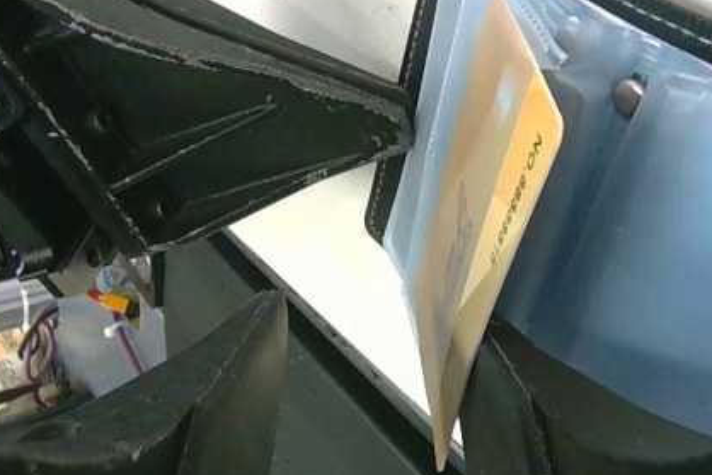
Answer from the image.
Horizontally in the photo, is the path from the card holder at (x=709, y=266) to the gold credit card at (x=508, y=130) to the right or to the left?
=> left
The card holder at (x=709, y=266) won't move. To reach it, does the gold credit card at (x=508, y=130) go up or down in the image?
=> down
